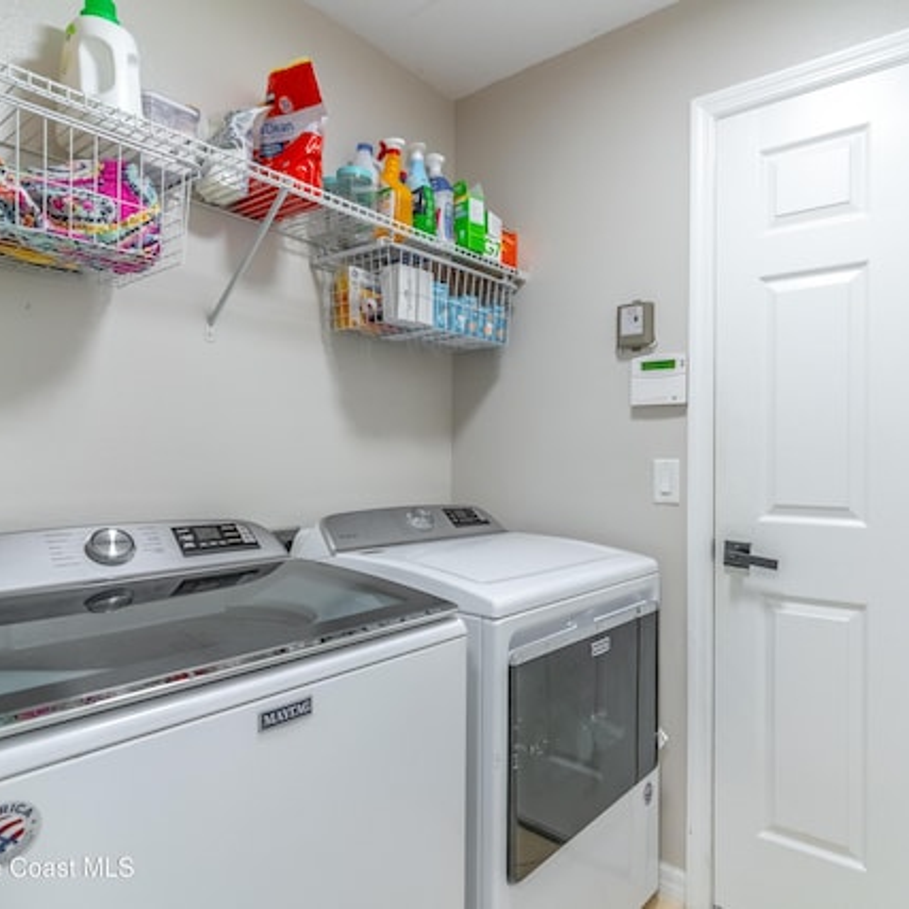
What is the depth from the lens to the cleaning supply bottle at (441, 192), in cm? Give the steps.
Edge pixels: (436, 152), (448, 242)
Actual span parallel to the image plane ≈ 26.9 cm
Apparent span = √((448 − 436)² + (242 − 152)²) = 91 px
Focal length ≈ 650 px
Depth = focal length × actual span / apparent span = 650 × 26.9 / 91 = 192.1 cm
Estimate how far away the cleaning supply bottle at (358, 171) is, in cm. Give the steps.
Edge pixels: (362, 143), (362, 206)
Actual span parallel to the image plane ≈ 16.7 cm
Apparent span = 206 − 143 = 63 px
Depth = focal length × actual span / apparent span = 650 × 16.7 / 63 = 172.3 cm
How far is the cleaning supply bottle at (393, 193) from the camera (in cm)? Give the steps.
Edge pixels: (394, 137), (395, 233)
Actual span parallel to the image plane ≈ 26.4 cm
Apparent span = √((395 − 394)² + (233 − 137)²) = 96 px
Depth = focal length × actual span / apparent span = 650 × 26.4 / 96 = 178.8 cm
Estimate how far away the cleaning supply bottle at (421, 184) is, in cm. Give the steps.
Edge pixels: (416, 143), (426, 235)
Actual span parallel to the image plane ≈ 26.5 cm
Apparent span = √((426 − 416)² + (235 − 143)²) = 93 px
Depth = focal length × actual span / apparent span = 650 × 26.5 / 93 = 185.2 cm
